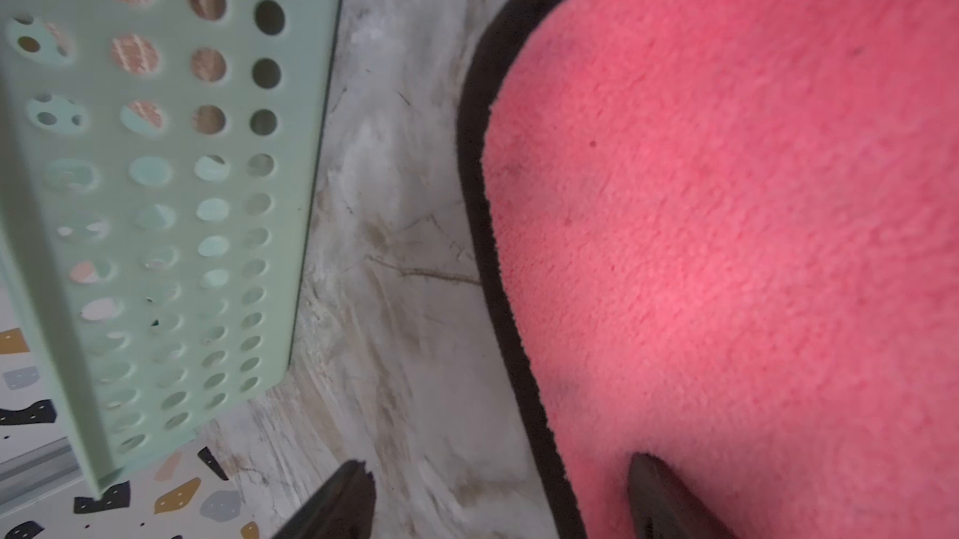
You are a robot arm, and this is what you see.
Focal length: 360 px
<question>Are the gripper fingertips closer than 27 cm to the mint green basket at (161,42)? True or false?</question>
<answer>true</answer>
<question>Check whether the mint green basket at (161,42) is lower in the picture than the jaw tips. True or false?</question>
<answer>false</answer>
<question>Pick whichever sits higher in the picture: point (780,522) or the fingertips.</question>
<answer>the fingertips</answer>
